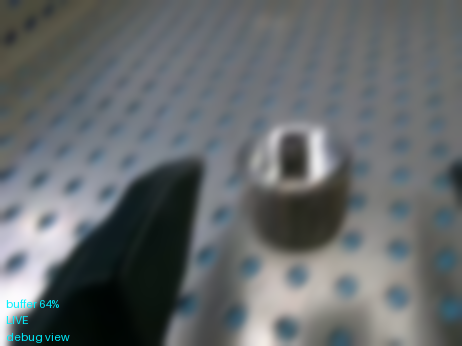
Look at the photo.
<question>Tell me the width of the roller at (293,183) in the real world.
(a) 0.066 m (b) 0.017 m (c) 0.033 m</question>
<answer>c</answer>
